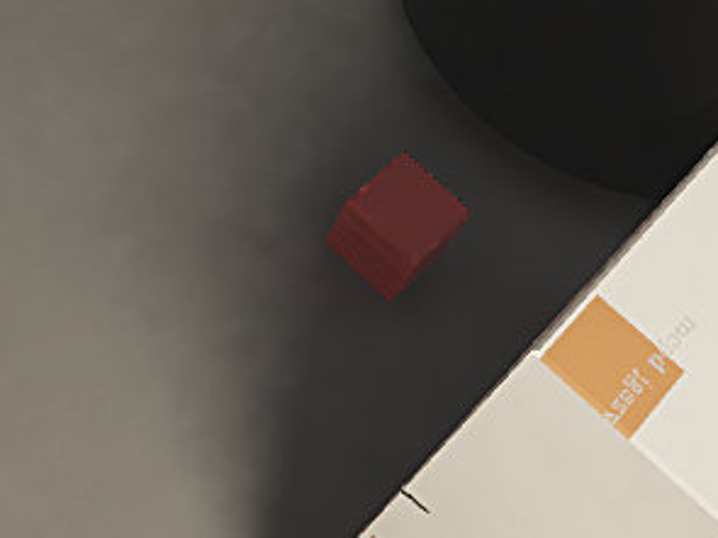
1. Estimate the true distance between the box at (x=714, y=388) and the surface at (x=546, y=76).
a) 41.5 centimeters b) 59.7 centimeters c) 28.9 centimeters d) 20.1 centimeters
c
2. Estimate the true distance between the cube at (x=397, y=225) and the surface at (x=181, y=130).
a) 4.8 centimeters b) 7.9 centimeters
b
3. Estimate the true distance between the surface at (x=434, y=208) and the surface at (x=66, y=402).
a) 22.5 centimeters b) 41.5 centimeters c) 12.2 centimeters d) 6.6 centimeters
c
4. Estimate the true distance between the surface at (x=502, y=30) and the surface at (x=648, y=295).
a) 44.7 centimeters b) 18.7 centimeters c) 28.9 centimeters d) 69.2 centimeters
c
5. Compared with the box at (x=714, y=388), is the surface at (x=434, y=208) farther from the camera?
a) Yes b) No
a
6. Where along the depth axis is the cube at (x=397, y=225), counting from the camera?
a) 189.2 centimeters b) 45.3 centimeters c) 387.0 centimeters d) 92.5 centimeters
b
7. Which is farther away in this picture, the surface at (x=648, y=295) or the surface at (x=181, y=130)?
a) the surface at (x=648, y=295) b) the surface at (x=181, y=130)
b
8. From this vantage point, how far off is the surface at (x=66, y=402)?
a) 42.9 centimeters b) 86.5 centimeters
a
